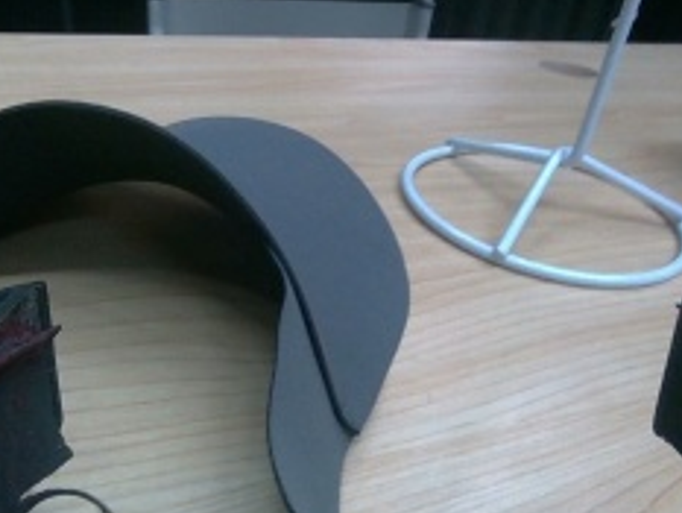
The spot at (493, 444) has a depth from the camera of 18.1 centimeters.
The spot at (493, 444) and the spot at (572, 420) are 2.9 centimeters apart.
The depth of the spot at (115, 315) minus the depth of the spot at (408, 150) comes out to -15.3 centimeters.
